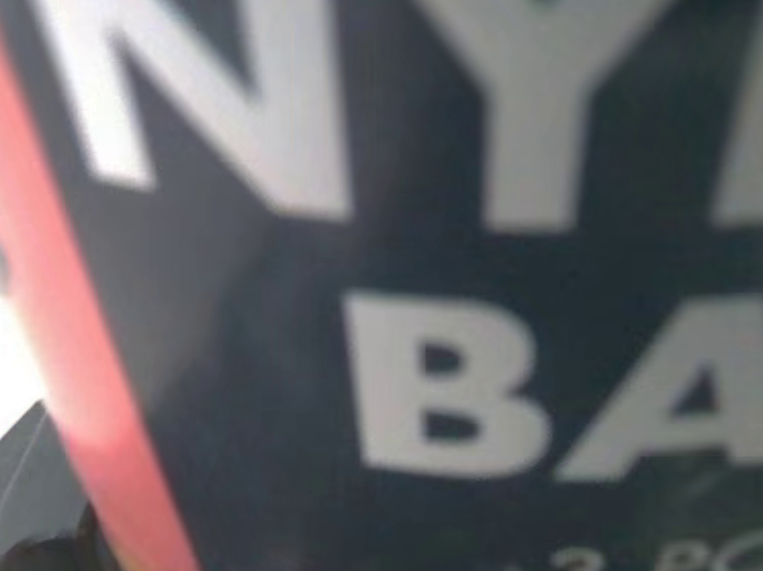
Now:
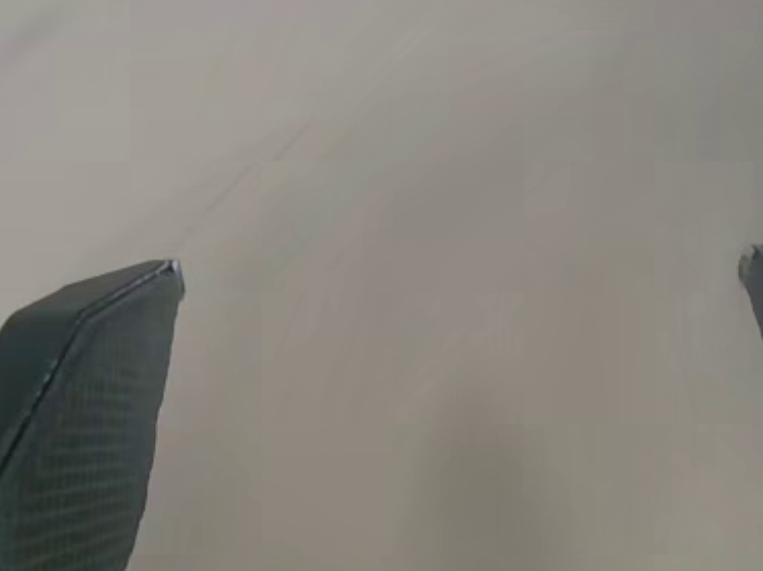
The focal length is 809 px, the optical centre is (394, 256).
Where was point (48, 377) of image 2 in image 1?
on the gripper
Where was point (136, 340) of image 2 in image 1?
on the gripper
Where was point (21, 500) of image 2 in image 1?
on the gripper
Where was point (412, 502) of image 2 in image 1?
hidden
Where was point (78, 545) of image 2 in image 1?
on the gripper
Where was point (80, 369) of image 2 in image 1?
on the gripper
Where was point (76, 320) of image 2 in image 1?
on the gripper
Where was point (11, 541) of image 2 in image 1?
on the gripper
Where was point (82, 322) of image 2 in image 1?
on the gripper
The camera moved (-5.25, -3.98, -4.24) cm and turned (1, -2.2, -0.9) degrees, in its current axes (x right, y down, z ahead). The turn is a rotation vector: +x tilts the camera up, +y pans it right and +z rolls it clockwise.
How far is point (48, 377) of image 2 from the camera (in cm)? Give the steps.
Match in image 1: it moves with the camera, so can't triangulate
Depth by eye ≈ 6.5 cm
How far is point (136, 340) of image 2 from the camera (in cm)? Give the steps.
Match in image 1: it moves with the camera, so can't triangulate
Depth by eye ≈ 8.3 cm
